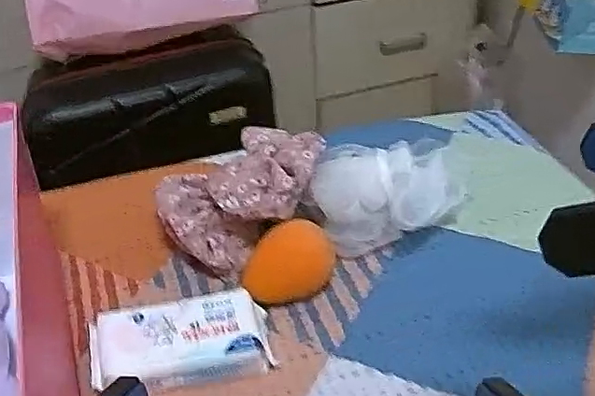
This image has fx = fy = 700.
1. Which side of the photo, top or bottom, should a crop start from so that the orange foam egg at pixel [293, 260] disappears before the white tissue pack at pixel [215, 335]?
top
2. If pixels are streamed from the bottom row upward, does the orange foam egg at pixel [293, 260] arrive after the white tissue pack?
yes
